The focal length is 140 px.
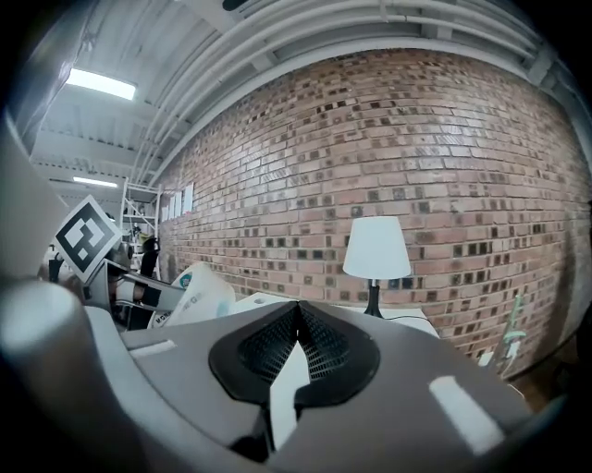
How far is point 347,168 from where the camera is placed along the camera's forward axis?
56.1 centimetres

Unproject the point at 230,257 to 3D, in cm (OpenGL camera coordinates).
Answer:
(-43.8, -15.7, -85.4)

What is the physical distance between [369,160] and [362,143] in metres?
0.093

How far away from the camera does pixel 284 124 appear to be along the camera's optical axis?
0.712 m

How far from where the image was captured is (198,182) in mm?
1111

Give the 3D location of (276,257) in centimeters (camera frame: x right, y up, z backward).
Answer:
(-11.1, -12.3, -70.3)

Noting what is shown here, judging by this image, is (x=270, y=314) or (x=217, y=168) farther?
(x=217, y=168)

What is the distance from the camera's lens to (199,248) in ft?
3.419

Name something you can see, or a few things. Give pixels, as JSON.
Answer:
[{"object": "roll", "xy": [191, 285]}]

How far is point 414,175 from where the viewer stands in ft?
1.443

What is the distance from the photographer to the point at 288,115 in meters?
0.704

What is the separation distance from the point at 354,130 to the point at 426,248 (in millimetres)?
600

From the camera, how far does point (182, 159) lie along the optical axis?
1.397 metres

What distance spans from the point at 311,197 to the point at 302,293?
0.455m

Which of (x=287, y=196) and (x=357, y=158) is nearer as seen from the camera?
(x=357, y=158)

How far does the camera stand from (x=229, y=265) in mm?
858

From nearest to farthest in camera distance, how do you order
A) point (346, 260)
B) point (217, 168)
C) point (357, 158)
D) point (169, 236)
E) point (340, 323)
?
point (340, 323)
point (346, 260)
point (357, 158)
point (217, 168)
point (169, 236)

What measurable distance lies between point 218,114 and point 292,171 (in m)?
1.307
